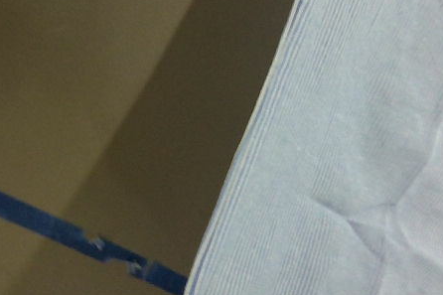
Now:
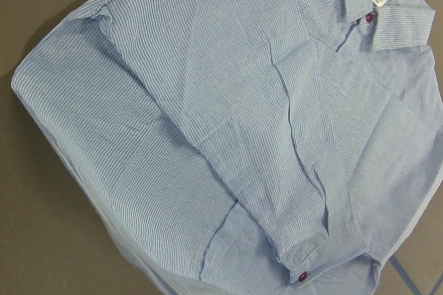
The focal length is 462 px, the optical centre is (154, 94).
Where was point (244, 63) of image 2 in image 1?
out of view
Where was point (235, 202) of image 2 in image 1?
out of view
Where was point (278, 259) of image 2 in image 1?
out of view
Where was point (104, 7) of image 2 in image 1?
out of view
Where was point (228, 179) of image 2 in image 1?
out of view
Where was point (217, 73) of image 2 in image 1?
out of view
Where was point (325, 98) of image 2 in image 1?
out of view
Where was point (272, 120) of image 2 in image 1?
out of view
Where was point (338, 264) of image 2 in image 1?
out of view
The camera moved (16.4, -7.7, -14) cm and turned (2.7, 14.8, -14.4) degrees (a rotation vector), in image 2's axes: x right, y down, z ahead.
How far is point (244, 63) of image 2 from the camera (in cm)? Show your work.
In image 1: out of view, so can't triangulate
Estimated depth ≈ 46.3 cm
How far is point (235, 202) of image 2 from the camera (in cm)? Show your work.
In image 1: out of view, so can't triangulate
Estimated depth ≈ 49.0 cm
